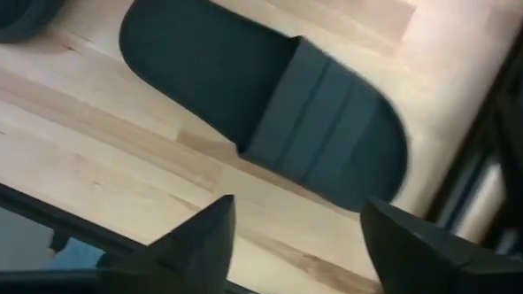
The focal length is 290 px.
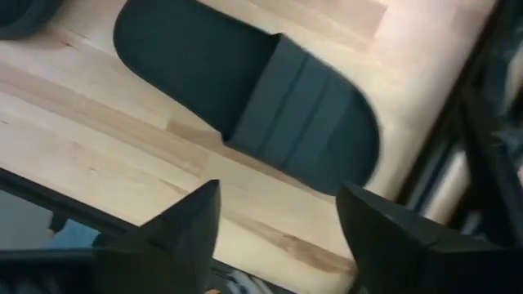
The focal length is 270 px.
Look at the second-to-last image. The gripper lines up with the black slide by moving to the left.
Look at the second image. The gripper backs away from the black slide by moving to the right.
